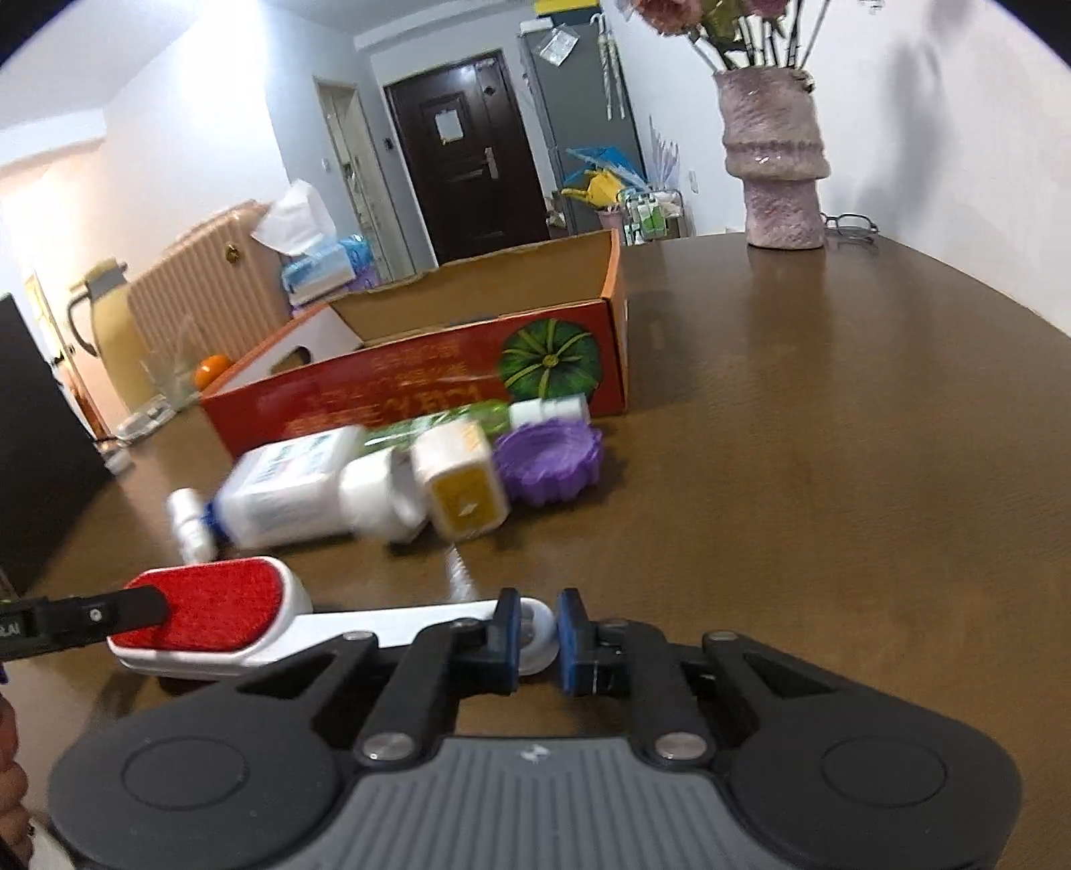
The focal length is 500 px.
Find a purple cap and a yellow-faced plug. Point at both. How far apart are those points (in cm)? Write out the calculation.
Purple cap: pixel (549, 461), depth ≈ 23.0 cm
Yellow-faced plug: pixel (462, 492), depth ≈ 21.5 cm
Offset across the image ≈ 4.0 cm
Depth offset = 23.0 - 21.5 = 1.5 cm
Straight-line distance = √(offset across the image² + depth offset²) = √(4.0² + 1.5²) = 4.3 cm
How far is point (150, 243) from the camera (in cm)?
226.2
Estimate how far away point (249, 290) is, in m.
0.57
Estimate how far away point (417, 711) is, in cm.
6.5
